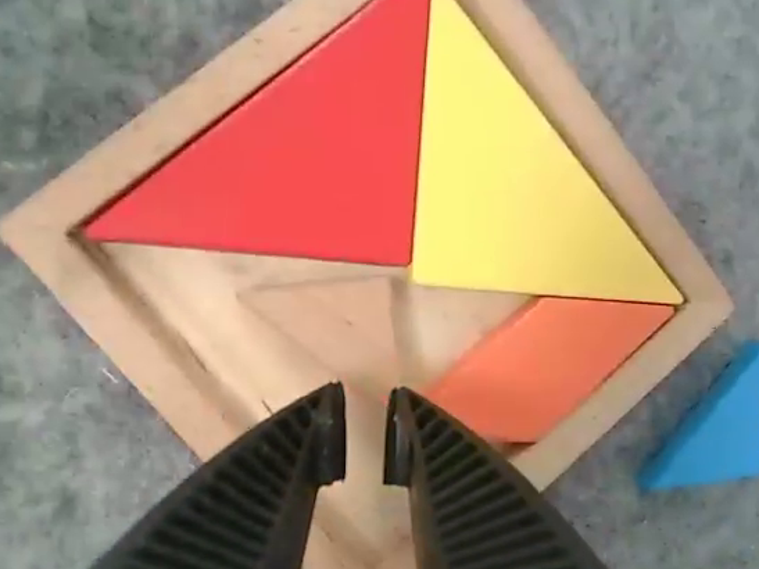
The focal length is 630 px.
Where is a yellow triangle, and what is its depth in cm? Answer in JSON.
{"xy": [508, 194], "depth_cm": 14.4}
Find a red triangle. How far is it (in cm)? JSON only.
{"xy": [286, 154], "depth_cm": 13.6}
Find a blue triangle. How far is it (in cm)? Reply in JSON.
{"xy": [716, 426], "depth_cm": 16.0}
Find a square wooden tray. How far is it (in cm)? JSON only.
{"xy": [63, 238], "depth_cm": 13.1}
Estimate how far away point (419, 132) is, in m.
0.141
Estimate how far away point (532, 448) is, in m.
0.150
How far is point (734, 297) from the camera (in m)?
0.169
